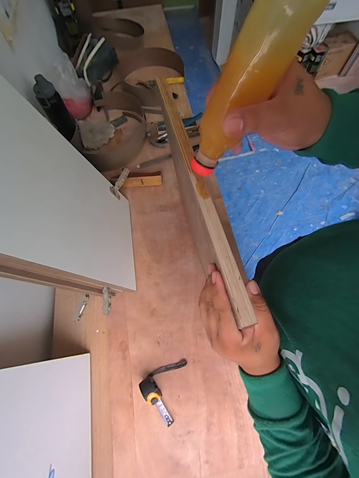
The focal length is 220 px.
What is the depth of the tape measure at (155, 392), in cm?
57.4
